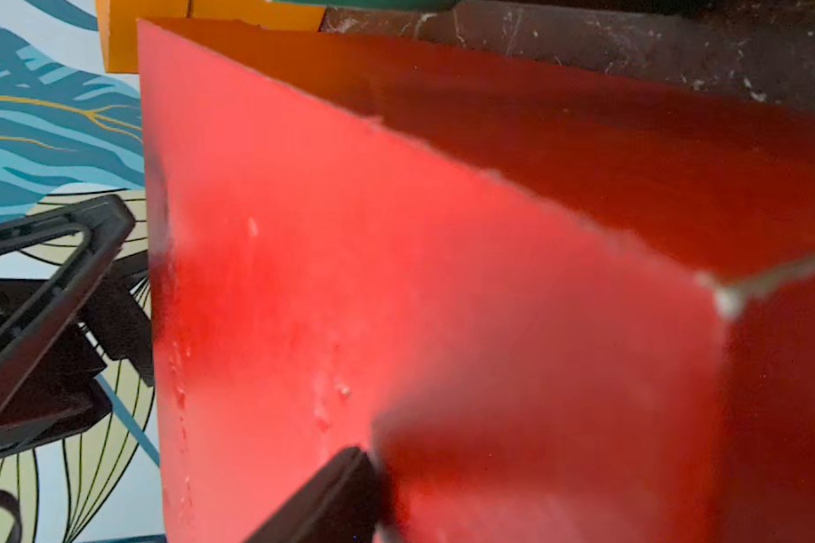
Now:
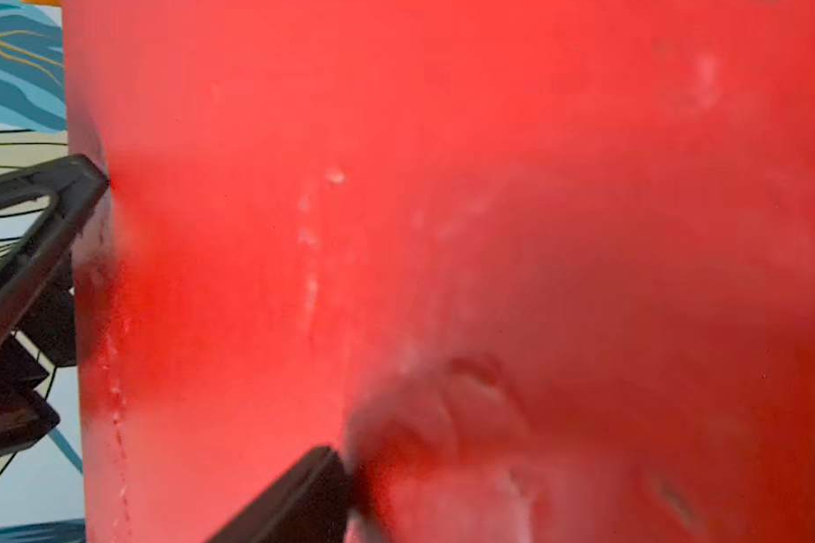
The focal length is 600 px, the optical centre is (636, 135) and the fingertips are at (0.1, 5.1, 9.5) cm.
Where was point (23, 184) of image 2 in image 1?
[63, 221]
